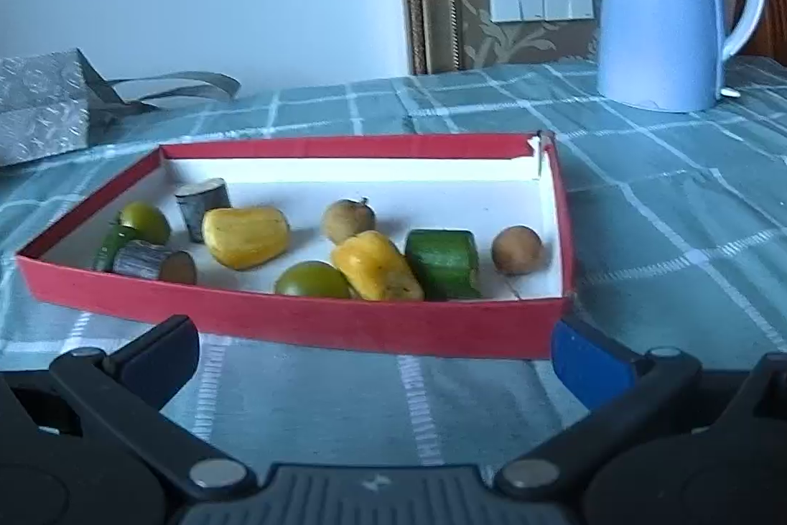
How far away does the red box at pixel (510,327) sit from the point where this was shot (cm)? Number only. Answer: 21.4
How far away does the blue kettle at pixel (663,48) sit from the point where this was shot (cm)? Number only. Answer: 50.0
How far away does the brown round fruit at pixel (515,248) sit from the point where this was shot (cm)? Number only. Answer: 26.9
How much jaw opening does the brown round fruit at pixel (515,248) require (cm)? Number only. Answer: 2.7
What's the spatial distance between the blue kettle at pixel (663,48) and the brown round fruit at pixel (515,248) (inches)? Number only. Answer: 14.8
